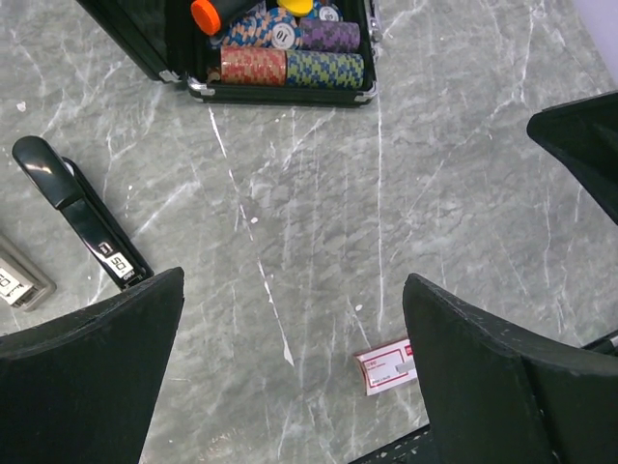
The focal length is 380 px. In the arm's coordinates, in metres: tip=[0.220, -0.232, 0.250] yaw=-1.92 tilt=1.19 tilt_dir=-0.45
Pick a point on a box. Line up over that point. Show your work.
Box: at (157, 33)
Where the gripper would land: (243, 319)
Gap right in the picture ≈ -0.105 m
Gap up in the picture ≈ 0.261 m
Picture right, in the arm's axes = (cos(yaw), sin(yaw)) = (cos(-1.92), sin(-1.92)) = (-0.342, -0.940)
Picture up, in the arm's axes = (-sin(yaw), cos(yaw)) = (0.940, -0.342)
Move = gap right * picture right + gap up * picture up = -0.105 * (-0.342, -0.940) + 0.261 * (0.940, -0.342) = (0.281, 0.009) m
Goal = tip + move = (0.220, -0.232) + (0.281, 0.009) = (0.501, -0.223) m
Length of the move = sqrt(0.281^2 + 0.009^2) = 0.281 m
Lined up to begin with (within 0.02 m)? 0.281 >= 0.02, so no
